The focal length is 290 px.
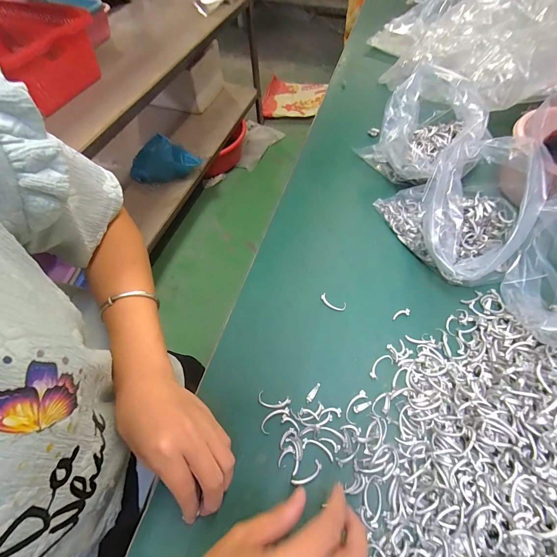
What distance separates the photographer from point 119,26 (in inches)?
41.05

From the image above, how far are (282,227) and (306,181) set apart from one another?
3.82 inches

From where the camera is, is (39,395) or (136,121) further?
(136,121)

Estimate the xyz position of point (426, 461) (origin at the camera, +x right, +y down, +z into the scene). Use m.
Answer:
(0.131, 0.163, 0.260)

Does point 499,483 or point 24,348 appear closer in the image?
point 24,348

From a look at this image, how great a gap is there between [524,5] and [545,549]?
749 mm

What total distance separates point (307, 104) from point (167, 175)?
965mm

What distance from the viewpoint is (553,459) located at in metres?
0.228

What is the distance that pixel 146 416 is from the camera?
9.08 inches

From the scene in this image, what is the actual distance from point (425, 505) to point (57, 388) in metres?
0.291

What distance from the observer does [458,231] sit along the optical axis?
34.5 cm

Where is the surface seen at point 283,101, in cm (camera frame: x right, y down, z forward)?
(2.7, -104.6, 173.2)

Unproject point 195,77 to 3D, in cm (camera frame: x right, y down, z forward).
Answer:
(-37.6, -91.0, 132.6)

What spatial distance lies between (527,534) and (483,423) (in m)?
0.073

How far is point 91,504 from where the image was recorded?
0.221 metres

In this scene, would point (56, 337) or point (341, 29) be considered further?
point (341, 29)

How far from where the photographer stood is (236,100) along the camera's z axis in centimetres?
140.3

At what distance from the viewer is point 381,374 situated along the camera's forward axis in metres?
0.305

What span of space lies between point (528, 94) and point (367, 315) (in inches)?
16.69

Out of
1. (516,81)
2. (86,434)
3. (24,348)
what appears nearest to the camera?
(24,348)

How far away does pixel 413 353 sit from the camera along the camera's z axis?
1.032 ft

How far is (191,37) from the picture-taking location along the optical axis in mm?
1041

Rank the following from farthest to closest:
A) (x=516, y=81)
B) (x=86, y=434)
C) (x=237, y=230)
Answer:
(x=237, y=230) → (x=516, y=81) → (x=86, y=434)
